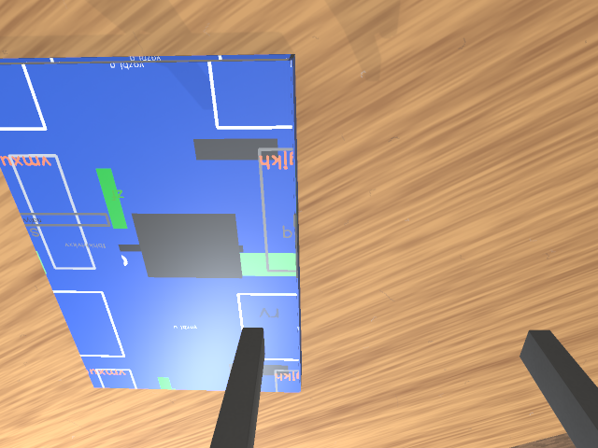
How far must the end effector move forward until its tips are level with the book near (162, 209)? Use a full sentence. Along the gripper's pointing direction, the book near (162, 209) lies ahead of the fingertips by 11.2 centimetres.
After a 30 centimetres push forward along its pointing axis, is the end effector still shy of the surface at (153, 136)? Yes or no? no
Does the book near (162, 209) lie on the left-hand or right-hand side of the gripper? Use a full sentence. In the photo, the book near (162, 209) is found to the left of the gripper.
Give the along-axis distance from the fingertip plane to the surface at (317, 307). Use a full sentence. In the pointing direction, the distance still to close between the jaws and the surface at (317, 307) is 13.7 centimetres.
